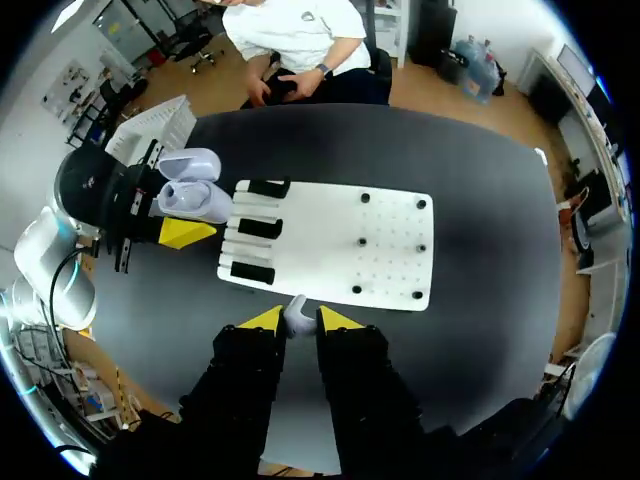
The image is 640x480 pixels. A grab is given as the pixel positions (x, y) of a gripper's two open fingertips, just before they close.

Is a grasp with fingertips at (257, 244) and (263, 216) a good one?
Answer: Yes

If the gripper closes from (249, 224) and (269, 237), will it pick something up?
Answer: No

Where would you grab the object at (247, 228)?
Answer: [[262, 246], [267, 216]]

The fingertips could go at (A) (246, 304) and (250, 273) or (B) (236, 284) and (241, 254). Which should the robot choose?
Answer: B

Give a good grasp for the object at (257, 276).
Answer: [[255, 288], [260, 258]]

